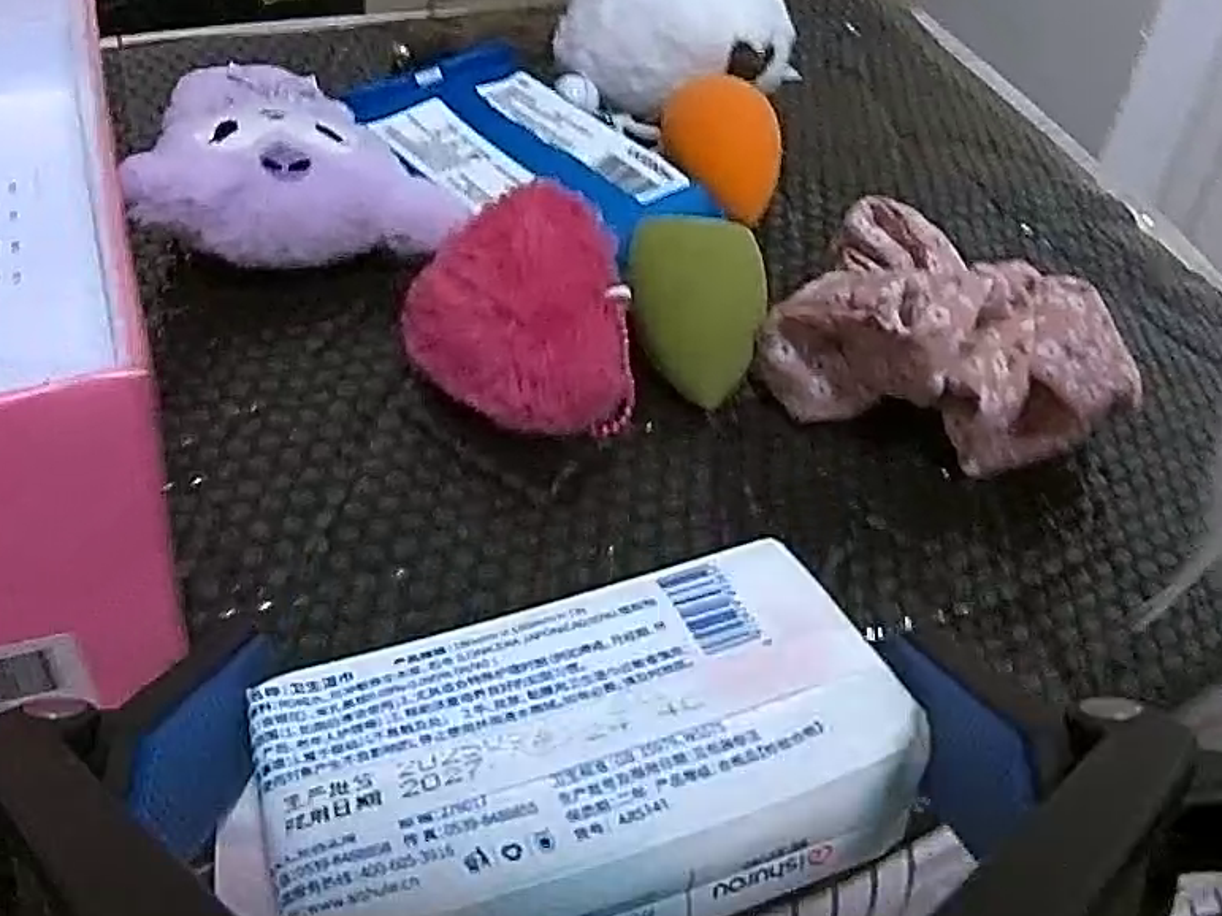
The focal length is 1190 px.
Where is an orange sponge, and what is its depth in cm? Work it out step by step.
Location: (725, 145)
Opposite edges: (678, 86), (777, 187)
Size in pixels = sqrt((777 - 678)^2 + (187 - 86)^2) = 141 px
Real size: about 4.8 cm
Depth = focal length * real size / size in pixels = 1190 * 4.8 / 141 = 40.5 cm
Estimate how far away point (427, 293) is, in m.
0.31
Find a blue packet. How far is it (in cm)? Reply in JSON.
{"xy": [511, 137], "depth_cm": 39.5}
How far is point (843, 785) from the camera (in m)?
0.12
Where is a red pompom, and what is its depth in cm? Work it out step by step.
Location: (526, 311)
Opposite edges: (500, 196), (525, 434)
Size in pixels = sqrt((525 - 500)^2 + (434 - 196)^2) = 239 px
Real size: about 6.2 cm
Depth = focal length * real size / size in pixels = 1190 * 6.2 / 239 = 30.9 cm
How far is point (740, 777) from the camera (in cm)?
12.3
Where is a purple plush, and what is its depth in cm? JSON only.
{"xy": [273, 168], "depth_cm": 32.8}
